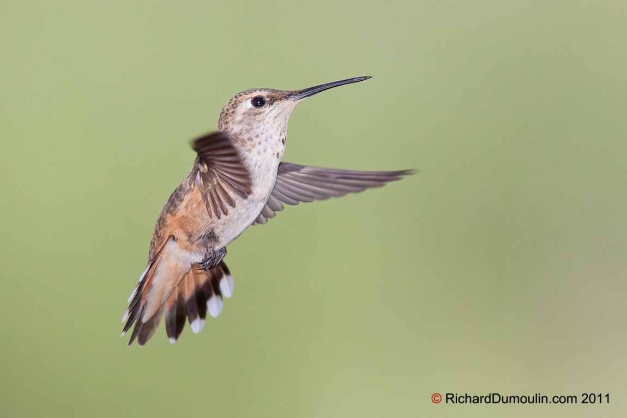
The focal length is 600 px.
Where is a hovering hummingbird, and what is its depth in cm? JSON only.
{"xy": [229, 209], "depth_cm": 11.6}
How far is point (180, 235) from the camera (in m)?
0.123
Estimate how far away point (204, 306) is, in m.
0.138
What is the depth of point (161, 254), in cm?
12.4
